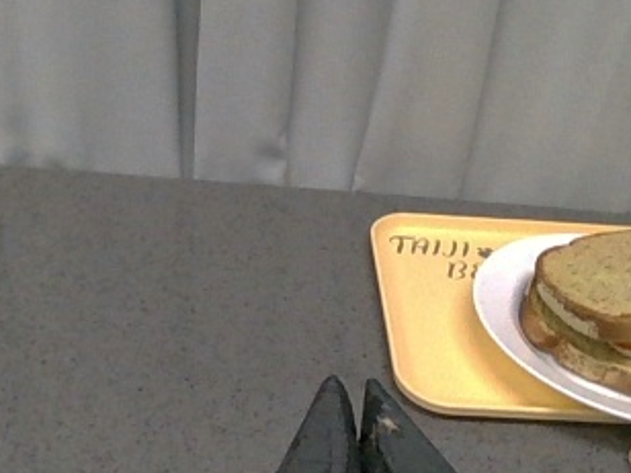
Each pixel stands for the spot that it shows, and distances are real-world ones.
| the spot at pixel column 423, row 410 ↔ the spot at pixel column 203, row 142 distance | 32.8 cm. |
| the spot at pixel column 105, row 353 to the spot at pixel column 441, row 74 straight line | 35.4 cm. |
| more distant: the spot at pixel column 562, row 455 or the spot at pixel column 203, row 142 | The spot at pixel column 203, row 142. |
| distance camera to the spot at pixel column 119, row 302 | 57.3 cm. |
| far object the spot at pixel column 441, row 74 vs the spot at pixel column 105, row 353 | The spot at pixel column 441, row 74. |
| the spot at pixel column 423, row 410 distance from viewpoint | 50.9 cm. |
